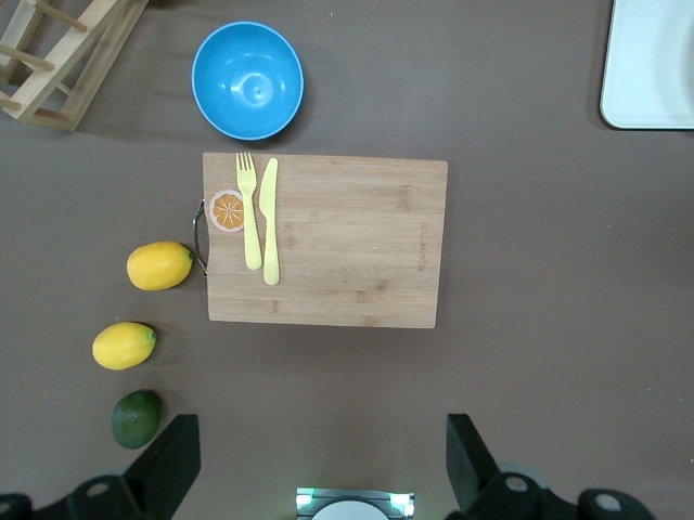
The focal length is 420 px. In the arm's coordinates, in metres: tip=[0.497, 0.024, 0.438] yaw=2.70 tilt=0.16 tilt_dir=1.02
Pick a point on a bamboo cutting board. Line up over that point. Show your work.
Bamboo cutting board: pixel (360, 219)
Going straight down, the gripper lands at: (347, 233)
Offset right in the image: about 0.019 m
Offset up in the image: about 0.019 m
Image right, in the arm's axes = (cos(yaw), sin(yaw)) = (cos(2.70), sin(2.70)) = (-0.904, 0.427)
Image up, in the arm's axes = (-sin(yaw), cos(yaw)) = (-0.427, -0.904)
Move = offset right * image right + offset up * image up = 0.019 * (-0.904, 0.427) + 0.019 * (-0.427, -0.904) = (-0.025, -0.009) m
New position = tip + move = (0.497, 0.024) + (-0.025, -0.009) = (0.472, 0.015) m
Distance to move = sqrt((-0.025)^2 + (-0.009)^2) = 0.027 m
Lined up before the move (within 0.02 m)? 0.027 >= 0.02, so no
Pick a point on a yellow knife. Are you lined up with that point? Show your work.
Yellow knife: pixel (268, 189)
Going straight down, the gripper lands at: (347, 233)
Offset right in the image: about -0.105 m
Offset up in the image: about 0.063 m
Image right, in the arm's axes = (cos(yaw), sin(yaw)) = (cos(2.70), sin(2.70)) = (-0.904, 0.427)
Image up, in the arm's axes = (-sin(yaw), cos(yaw)) = (-0.427, -0.904)
Move = offset right * image right + offset up * image up = -0.105 * (-0.904, 0.427) + 0.063 * (-0.427, -0.904) = (0.068, -0.102) m
New position = tip + move = (0.497, 0.024) + (0.068, -0.102) = (0.565, -0.078) m
Distance to move = sqrt(0.068^2 + (-0.102)^2) = 0.123 m
Lined up (within 0.02 m)? 0.123 >= 0.02, so no
